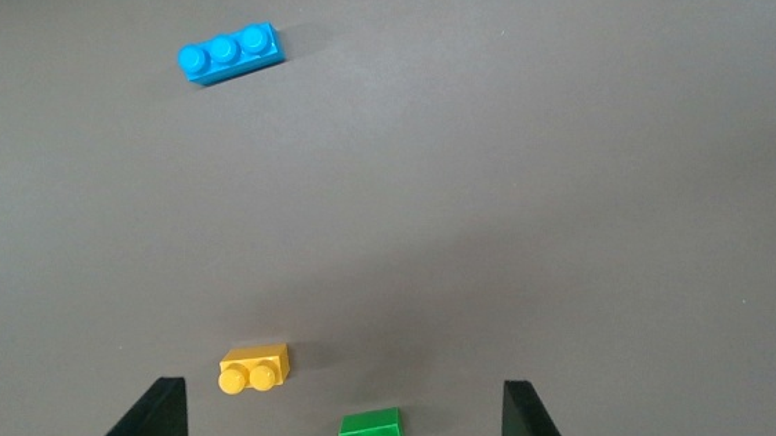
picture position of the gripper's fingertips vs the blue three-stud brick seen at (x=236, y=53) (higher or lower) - lower
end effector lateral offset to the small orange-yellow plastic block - left by 11 cm
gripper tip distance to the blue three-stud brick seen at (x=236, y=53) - 43 cm
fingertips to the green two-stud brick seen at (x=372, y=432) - right by 0 cm / down by 22 cm / forward by 37 cm
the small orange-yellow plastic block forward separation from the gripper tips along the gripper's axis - 35 cm
